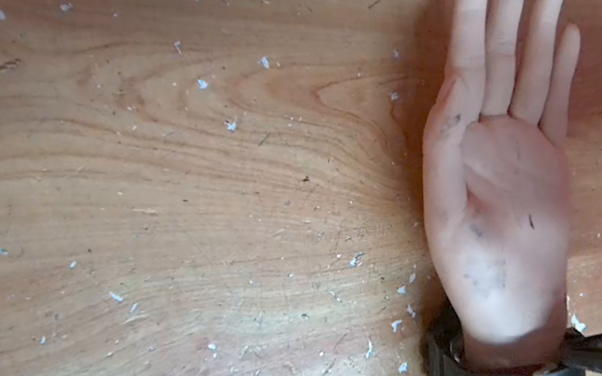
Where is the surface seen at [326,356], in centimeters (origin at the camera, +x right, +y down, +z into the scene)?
(1.3, 7.5, 22.9)

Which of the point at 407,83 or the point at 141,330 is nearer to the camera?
the point at 141,330

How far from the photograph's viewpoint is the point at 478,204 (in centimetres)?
21.9

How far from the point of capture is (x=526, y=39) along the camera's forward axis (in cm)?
24.4

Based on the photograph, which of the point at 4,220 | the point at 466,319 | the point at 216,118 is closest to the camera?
the point at 4,220

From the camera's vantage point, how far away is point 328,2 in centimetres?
21.9

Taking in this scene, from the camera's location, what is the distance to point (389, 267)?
0.241 metres

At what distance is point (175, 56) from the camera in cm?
19.5

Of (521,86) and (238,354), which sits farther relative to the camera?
(521,86)

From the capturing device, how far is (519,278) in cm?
21.8

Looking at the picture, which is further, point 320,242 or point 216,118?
point 320,242

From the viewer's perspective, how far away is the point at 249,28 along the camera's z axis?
0.205 meters

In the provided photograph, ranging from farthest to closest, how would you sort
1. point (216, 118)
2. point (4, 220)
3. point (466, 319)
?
point (466, 319) → point (216, 118) → point (4, 220)

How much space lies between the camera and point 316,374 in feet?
0.746

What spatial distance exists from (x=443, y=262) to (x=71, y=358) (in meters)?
0.153

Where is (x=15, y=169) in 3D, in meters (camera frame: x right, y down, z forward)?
(-0.092, -0.005, 0.178)

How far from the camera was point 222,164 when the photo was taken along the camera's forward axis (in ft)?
0.670

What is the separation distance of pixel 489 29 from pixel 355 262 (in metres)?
0.125

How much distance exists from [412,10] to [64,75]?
0.495 feet

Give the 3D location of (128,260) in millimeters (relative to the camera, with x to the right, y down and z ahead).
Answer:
(-62, 26, 192)

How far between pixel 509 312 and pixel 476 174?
6.3cm

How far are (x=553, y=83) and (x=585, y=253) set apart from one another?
12.3 cm

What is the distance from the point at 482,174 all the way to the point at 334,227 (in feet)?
0.240
